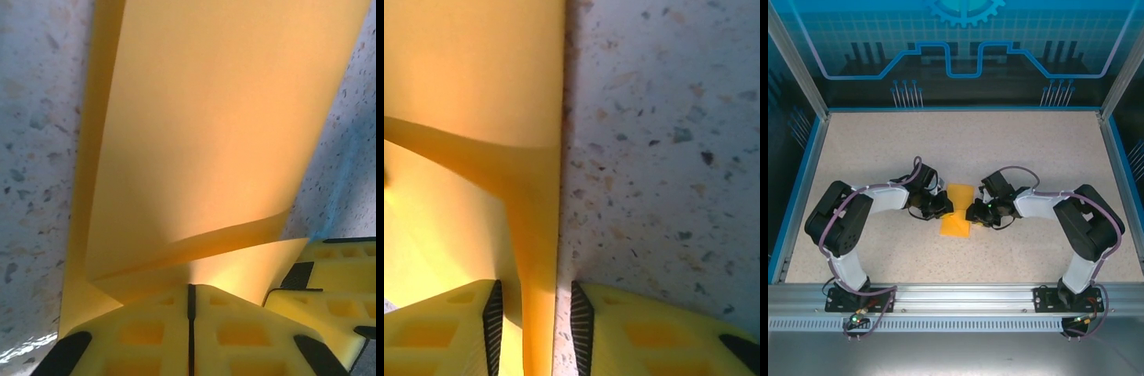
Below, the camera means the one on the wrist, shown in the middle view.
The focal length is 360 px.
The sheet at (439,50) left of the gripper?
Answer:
yep
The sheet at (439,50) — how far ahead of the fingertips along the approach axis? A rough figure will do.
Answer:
Estimated 1 inch.
